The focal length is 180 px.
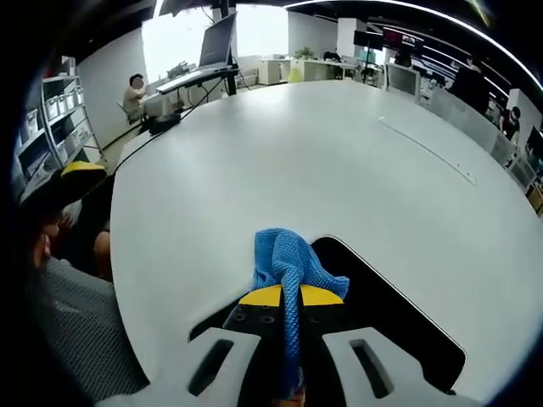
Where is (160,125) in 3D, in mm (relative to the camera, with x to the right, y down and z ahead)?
(-327, -218, 364)

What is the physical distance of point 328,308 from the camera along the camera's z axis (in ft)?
0.248

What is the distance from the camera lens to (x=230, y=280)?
137 millimetres

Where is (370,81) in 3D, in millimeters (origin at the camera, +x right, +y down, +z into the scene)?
(2157, -3053, 3231)

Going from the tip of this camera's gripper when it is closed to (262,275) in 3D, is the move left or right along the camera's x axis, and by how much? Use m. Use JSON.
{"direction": "left", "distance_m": 0.026}

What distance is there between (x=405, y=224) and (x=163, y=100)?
2326mm

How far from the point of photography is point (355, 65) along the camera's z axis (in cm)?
276.4

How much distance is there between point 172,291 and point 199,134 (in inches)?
12.29

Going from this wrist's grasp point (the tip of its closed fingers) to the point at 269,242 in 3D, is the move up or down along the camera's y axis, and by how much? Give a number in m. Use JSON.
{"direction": "up", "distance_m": 0.027}

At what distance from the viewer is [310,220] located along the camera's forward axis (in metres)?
0.177

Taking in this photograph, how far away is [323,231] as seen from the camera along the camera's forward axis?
16.7 cm

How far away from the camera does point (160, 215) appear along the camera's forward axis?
0.606ft

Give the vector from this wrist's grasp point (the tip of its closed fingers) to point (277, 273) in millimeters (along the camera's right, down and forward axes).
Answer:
(-15, -10, -14)

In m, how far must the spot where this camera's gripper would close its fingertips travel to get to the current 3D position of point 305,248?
0.025

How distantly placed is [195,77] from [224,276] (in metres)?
0.686

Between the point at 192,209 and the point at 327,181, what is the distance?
0.166 metres

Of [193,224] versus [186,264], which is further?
[193,224]

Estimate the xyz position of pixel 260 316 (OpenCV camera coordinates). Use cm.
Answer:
(-1.0, 5.1, 7.1)

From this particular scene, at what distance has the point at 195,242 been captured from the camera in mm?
162

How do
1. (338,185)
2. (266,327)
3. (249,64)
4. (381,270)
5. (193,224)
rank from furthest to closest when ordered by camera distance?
(249,64) → (338,185) → (193,224) → (381,270) → (266,327)

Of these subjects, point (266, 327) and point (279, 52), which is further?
point (279, 52)

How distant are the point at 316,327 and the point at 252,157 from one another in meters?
0.235

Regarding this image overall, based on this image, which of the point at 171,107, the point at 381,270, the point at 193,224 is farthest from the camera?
the point at 171,107

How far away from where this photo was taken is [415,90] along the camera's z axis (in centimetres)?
112.2

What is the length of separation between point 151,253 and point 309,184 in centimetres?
19.9

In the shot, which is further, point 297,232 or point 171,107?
point 171,107

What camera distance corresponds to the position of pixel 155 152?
0.298 metres
